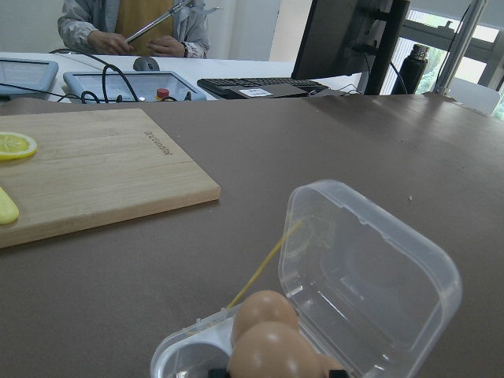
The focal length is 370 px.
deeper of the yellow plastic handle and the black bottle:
the black bottle
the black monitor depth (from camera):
88.6 centimetres
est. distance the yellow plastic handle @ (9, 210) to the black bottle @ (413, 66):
115.5 centimetres
